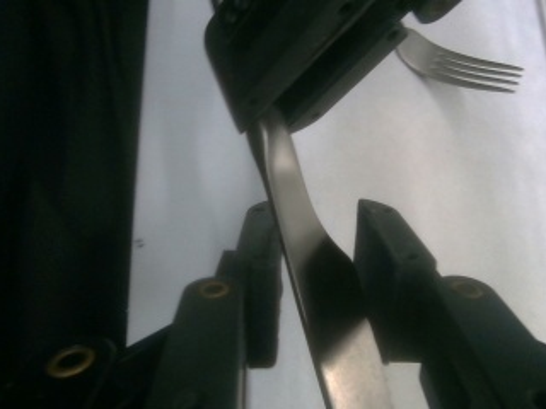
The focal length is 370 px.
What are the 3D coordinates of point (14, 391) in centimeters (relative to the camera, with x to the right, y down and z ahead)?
(-3.7, 2.7, 5.4)

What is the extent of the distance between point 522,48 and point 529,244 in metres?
0.13

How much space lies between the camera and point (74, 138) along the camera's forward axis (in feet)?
0.41

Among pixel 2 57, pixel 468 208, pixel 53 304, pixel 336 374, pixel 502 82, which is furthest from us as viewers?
pixel 502 82

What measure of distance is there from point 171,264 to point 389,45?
0.303 ft

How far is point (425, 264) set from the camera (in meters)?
0.07

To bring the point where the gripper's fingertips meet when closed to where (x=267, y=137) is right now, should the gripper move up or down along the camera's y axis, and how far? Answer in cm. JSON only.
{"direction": "up", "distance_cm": 2.5}

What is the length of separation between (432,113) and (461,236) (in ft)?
0.21

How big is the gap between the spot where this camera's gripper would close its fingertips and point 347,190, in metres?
0.05

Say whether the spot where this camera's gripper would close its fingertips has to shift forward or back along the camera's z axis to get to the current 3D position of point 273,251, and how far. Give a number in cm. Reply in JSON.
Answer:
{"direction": "back", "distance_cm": 3.4}

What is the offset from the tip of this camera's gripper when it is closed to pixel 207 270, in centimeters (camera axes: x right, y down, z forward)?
(-3.5, 1.4, 1.6)

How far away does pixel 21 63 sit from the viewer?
13.5cm

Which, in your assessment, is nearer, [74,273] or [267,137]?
[267,137]

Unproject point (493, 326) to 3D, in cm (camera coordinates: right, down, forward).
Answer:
(3.6, 2.0, 5.9)

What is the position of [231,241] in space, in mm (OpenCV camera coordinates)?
(-15, 13, 133)

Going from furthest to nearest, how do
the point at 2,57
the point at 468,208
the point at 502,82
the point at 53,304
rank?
the point at 502,82, the point at 468,208, the point at 2,57, the point at 53,304

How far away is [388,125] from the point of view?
17.2cm

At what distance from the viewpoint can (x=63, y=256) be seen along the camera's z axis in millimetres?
116

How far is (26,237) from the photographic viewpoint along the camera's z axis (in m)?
0.12

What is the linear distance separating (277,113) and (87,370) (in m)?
0.07

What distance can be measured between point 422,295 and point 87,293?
3.81 inches

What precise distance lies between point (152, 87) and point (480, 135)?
16.5cm

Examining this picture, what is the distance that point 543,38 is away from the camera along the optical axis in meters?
0.24

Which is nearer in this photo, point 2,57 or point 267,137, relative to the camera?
point 267,137

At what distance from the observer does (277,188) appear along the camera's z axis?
0.09m

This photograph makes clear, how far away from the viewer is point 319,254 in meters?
0.09

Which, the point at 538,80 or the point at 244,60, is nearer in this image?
the point at 244,60
